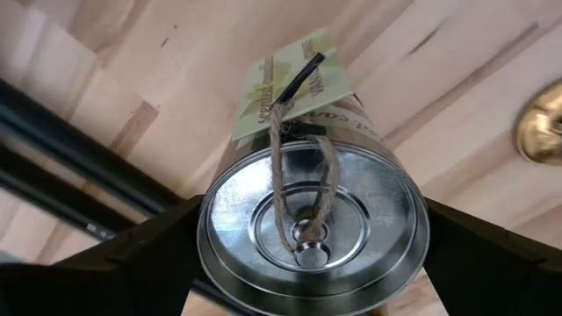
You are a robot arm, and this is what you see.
[request] depth of the gripped tin at 375,227
[reply] 3.6 inches
[request] Is it a move to the right to line the TCP up with the gripped tin at 375,227? Reply YES or NO.
[reply] YES
